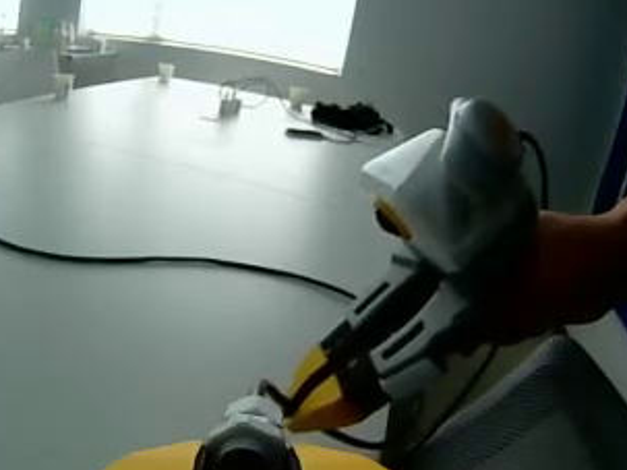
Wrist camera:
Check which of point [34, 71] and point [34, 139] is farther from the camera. point [34, 71]
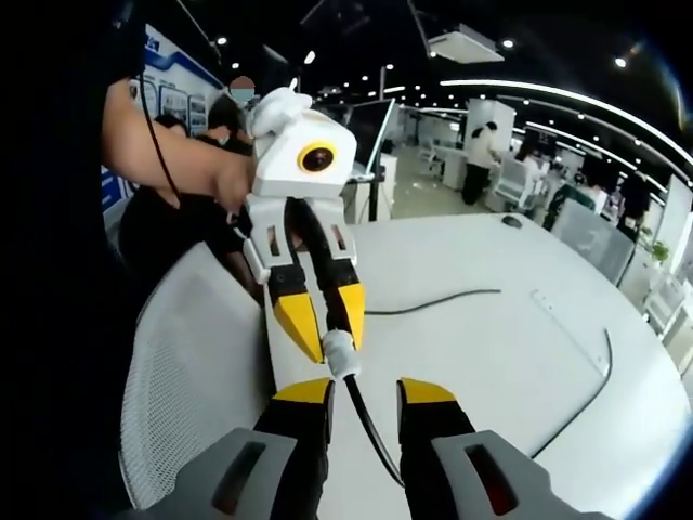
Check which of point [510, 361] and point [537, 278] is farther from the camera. point [537, 278]
